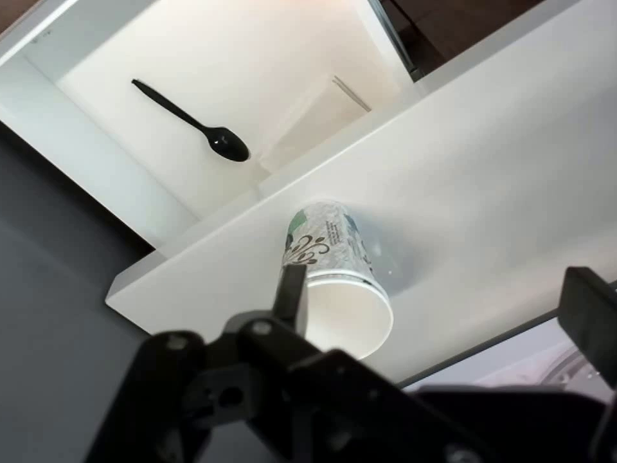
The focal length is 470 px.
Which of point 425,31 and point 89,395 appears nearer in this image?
point 89,395

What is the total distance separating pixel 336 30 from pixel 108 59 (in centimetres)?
23.0

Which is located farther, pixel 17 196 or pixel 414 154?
pixel 17 196

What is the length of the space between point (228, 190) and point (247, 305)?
158mm

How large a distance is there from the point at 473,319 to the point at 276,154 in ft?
0.96

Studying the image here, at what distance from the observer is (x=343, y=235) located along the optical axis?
1.204 feet

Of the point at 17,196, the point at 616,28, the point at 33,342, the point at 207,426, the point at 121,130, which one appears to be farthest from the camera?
the point at 121,130

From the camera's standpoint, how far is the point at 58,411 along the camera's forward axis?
40.1 centimetres

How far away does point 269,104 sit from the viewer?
0.52 meters

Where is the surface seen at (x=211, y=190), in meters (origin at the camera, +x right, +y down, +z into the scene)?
(-0.117, -0.050, 0.581)

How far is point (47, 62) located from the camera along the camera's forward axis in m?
0.49

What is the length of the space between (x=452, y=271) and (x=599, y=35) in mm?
243

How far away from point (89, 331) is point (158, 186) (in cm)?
18.3

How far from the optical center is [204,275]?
1.532 feet

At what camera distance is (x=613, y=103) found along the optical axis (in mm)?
377

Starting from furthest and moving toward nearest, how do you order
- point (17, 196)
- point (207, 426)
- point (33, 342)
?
1. point (17, 196)
2. point (33, 342)
3. point (207, 426)

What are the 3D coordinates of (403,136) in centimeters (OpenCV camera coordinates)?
(7.9, -8.0, 38.9)

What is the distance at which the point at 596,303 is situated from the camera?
131mm

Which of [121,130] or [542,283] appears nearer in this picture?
[542,283]

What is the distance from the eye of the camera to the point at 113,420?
3.42 inches

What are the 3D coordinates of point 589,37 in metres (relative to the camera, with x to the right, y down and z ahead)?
(0.216, -0.149, 0.348)

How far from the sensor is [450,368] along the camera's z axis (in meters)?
0.54

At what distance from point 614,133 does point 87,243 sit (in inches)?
20.28
